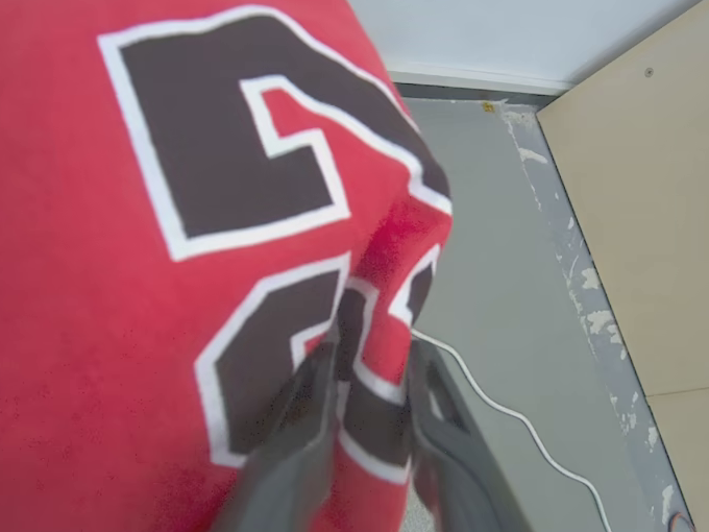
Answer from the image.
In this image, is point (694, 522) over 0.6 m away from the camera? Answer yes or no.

Yes.

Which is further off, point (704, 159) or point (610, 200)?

Point (610, 200).

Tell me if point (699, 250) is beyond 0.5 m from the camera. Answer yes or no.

Yes.

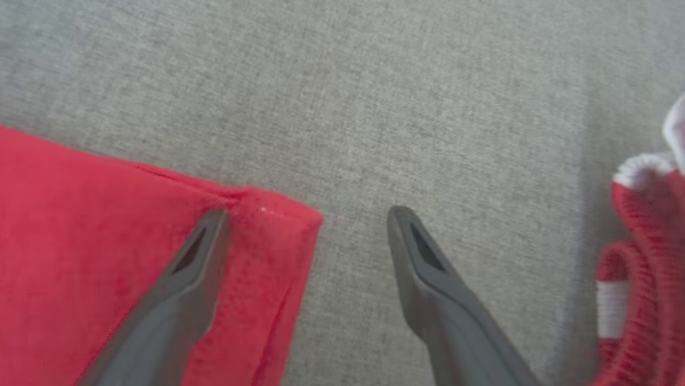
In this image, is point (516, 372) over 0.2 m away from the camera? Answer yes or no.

No.

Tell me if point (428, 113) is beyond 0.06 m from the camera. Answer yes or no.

Yes.

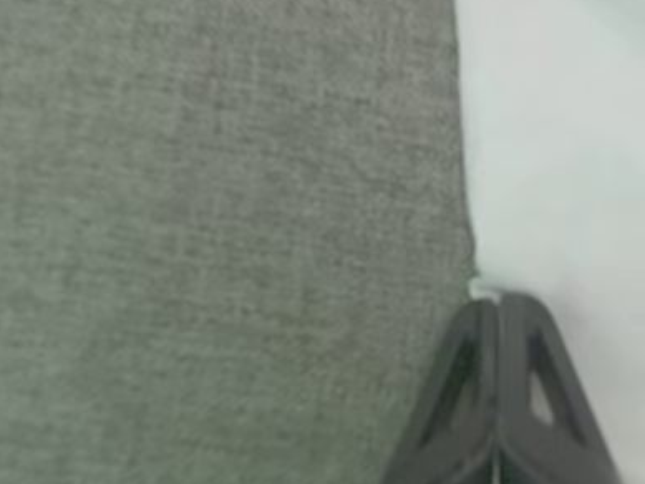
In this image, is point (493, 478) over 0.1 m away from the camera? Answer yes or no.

No.

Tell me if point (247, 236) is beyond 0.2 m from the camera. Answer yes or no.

No.

